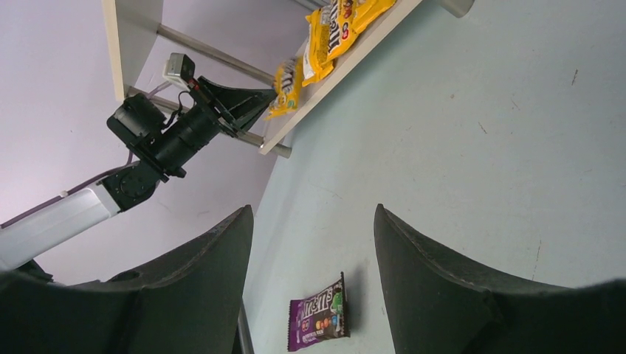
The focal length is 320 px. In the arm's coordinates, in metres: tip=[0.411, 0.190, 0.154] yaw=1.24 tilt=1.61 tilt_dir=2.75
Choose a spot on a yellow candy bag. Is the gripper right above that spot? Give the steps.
Yellow candy bag: at (288, 84)
Spot straight below the gripper: (506, 279)
Offset right in the picture ≈ -0.148 m
Offset up in the picture ≈ 0.365 m
Picture right, in the arm's axes = (cos(yaw), sin(yaw)) = (cos(1.24), sin(1.24)) = (0.325, 0.946)
Picture up, in the arm's axes = (-sin(yaw), cos(yaw)) = (-0.946, 0.325)
Move = offset right · picture right + offset up · picture up = -0.148 · (0.325, 0.946) + 0.365 · (-0.946, 0.325) = (-0.393, -0.021) m
New position = tip + move = (0.411, 0.190) + (-0.393, -0.021) = (0.018, 0.169) m
Distance to move = √((-0.393)² + (-0.021)²) = 0.394 m
Lined up (within 0.02 m)? 0.394 ≥ 0.02, so no
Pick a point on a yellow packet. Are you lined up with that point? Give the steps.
Yellow packet: at (342, 36)
Spot straight below the gripper: (506, 279)
Offset right in the picture ≈ -0.016 m
Offset up in the picture ≈ 0.283 m
Picture right, in the arm's axes = (cos(yaw), sin(yaw)) = (cos(1.24), sin(1.24)) = (0.325, 0.946)
Picture up, in the arm's axes = (-sin(yaw), cos(yaw)) = (-0.946, 0.325)
Move = offset right · picture right + offset up · picture up = -0.016 · (0.325, 0.946) + 0.283 · (-0.946, 0.325) = (-0.273, 0.077) m
New position = tip + move = (0.411, 0.190) + (-0.273, 0.077) = (0.138, 0.267) m
Distance to move = √((-0.273)² + 0.077²) = 0.284 m
Lined up (within 0.02 m)? 0.284 ≥ 0.02, so no
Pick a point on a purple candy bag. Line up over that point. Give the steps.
Purple candy bag: at (318, 324)
Spot straight below the gripper: (506, 279)
Offset right in the picture ≈ -0.212 m
Offset up in the picture ≈ 0.031 m, after correcting for the viewing angle (in raw pixels, the point is below the landing spot)
Picture right, in the arm's axes = (cos(yaw), sin(yaw)) = (cos(1.24), sin(1.24)) = (0.325, 0.946)
Picture up, in the arm's axes = (-sin(yaw), cos(yaw)) = (-0.946, 0.325)
Move = offset right · picture right + offset up · picture up = -0.212 · (0.325, 0.946) + 0.031 · (-0.946, 0.325) = (-0.098, -0.190) m
New position = tip + move = (0.411, 0.190) + (-0.098, -0.190) = (0.313, 0.000) m
Distance to move = √((-0.098)² + (-0.190)²) = 0.214 m
Lined up to begin with (within 0.02 m)? 0.214 ≥ 0.02, so no
